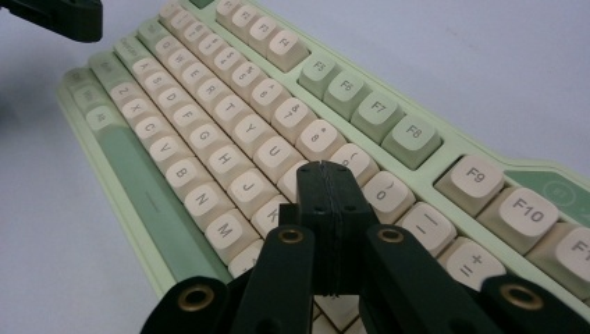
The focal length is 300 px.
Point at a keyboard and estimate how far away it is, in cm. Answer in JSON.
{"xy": [217, 100], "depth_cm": 16.1}
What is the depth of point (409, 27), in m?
0.21
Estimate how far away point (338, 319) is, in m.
0.09
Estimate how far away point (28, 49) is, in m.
0.27
